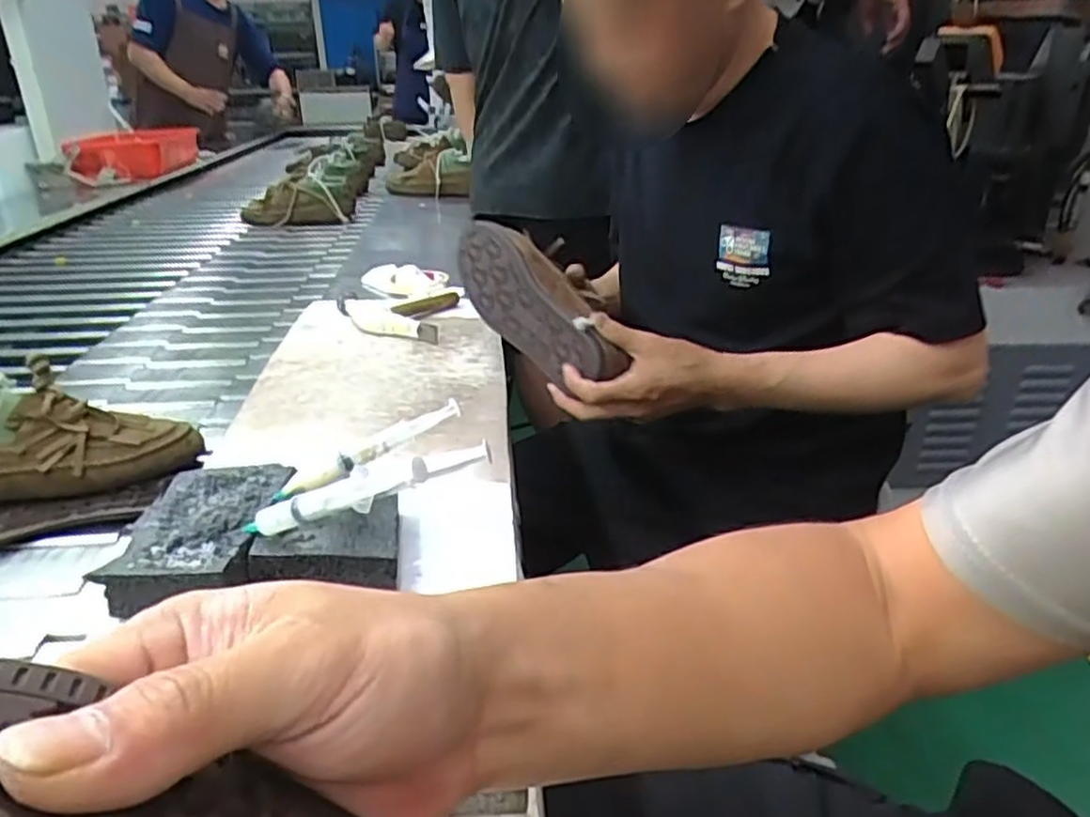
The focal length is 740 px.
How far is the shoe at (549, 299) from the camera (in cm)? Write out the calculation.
Edges: (464, 230), (613, 379)
True span across the line of sight ~ 21.9 cm
Span in pixels = sqrt((613 - 464)**2 + (379 - 230)**2) = 211 px
Distance = focal length * true span / span in pixels = 740 * 21.9 / 211 = 76.8 cm
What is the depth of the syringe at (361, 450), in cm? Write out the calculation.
Edges: (273, 497), (459, 406)
True span across the line of sight ~ 14.6 cm
Span in pixels = sqrt((459 - 273)**2 + (497 - 406)**2) = 207 px
Distance = focal length * true span / span in pixels = 740 * 14.6 / 207 = 52.2 cm
